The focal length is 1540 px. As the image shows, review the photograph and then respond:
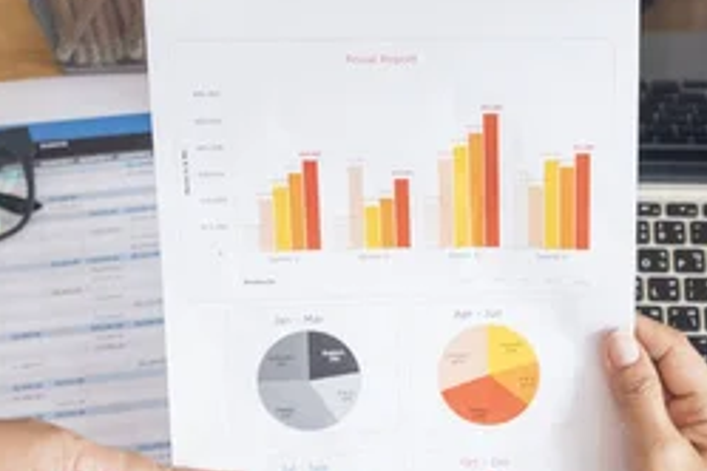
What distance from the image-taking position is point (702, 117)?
98 centimetres

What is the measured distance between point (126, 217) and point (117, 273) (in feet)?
0.14

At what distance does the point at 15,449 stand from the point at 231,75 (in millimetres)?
223

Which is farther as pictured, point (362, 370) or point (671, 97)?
point (671, 97)

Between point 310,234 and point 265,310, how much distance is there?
0.05 meters

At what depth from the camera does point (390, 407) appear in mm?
834

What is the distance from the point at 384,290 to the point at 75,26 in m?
0.35

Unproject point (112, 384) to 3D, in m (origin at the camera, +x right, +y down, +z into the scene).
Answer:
(-0.15, 0.09, 0.95)

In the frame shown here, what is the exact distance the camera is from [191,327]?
32.7 inches

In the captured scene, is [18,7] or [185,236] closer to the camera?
[185,236]

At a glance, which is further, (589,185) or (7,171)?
(7,171)

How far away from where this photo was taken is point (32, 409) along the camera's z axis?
94 cm

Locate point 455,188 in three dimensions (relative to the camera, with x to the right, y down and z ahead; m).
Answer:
(0.05, -0.02, 0.82)

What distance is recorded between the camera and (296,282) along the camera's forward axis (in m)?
0.83

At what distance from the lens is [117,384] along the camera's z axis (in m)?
0.95

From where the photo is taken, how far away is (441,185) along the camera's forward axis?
82cm

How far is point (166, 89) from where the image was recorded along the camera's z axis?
813 mm

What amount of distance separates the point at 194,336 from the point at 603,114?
25 cm

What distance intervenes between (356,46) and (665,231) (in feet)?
0.87

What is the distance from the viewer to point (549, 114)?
31.9 inches

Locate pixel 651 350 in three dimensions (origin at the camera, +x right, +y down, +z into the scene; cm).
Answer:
(16, 6, 83)
